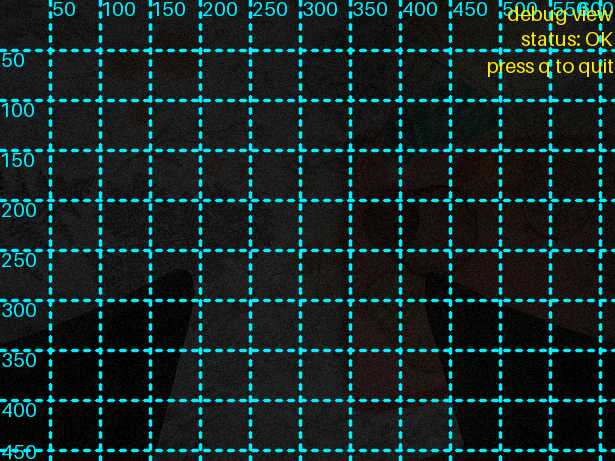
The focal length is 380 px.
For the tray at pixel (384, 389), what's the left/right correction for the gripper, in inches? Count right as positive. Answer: +3.2
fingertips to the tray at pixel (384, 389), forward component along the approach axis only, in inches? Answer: 1.7
